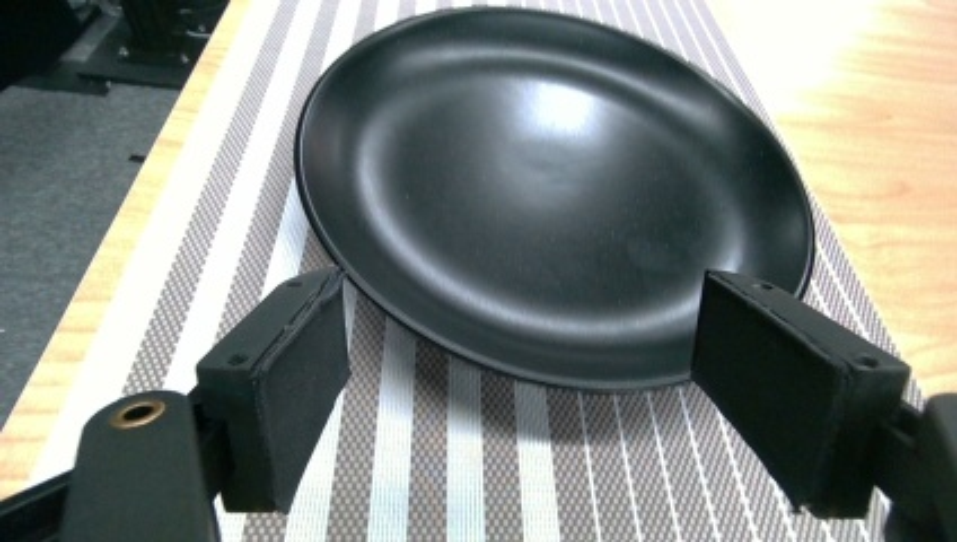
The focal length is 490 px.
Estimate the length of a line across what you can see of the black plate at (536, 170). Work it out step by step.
True size: about 19.8 cm
Edge pixels: (304, 116), (805, 283)
Size in pixels = sqrt((805 - 304)^2 + (283 - 116)^2) = 528 px
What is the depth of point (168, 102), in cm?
112.0
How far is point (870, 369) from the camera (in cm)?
6.5
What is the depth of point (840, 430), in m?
0.068
